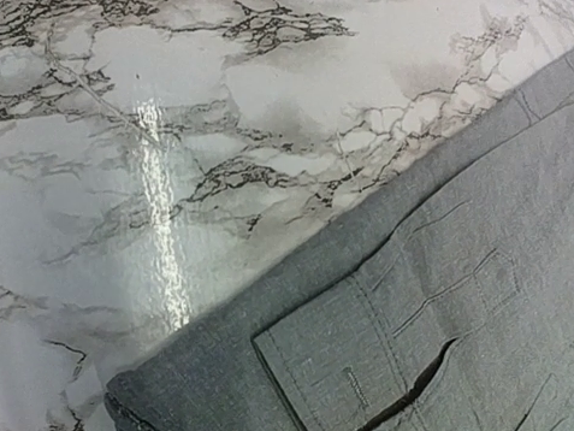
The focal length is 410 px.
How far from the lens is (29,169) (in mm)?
131

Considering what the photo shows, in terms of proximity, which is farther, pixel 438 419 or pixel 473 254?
pixel 473 254

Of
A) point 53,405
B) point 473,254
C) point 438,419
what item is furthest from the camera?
point 473,254

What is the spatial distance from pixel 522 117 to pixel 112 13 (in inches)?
10.08

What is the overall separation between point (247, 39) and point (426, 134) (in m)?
0.103

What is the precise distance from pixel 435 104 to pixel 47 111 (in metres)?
0.190

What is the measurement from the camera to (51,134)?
135mm

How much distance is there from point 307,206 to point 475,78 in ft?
0.493

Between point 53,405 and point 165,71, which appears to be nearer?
point 53,405

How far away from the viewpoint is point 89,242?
136mm

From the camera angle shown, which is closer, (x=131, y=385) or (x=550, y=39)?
(x=131, y=385)

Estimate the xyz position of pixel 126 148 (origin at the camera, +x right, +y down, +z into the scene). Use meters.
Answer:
(-0.061, -0.026, 0.146)

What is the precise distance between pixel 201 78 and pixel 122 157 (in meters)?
0.047

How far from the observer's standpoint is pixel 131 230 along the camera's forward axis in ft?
0.469

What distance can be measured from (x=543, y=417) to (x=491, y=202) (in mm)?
154

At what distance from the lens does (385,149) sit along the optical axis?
19.2cm

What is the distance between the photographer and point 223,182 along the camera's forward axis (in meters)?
0.159

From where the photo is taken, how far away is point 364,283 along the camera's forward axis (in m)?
0.175

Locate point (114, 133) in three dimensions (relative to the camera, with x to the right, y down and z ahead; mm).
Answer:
(-66, -33, 145)

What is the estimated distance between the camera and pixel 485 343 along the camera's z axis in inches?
7.85

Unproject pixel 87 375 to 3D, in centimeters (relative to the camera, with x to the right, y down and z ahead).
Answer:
(-7.4, 5.8, 12.9)

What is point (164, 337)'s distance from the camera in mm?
142

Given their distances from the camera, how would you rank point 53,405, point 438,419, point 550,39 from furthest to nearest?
point 550,39, point 438,419, point 53,405
